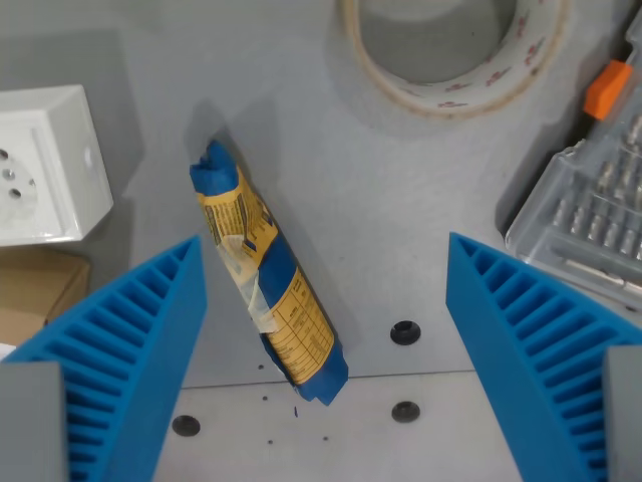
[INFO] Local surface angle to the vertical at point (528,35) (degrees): 1
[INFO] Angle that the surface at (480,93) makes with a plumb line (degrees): 2
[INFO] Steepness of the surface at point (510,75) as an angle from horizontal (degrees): 87
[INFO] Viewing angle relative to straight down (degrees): 26
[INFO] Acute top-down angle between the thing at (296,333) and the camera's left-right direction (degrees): 66
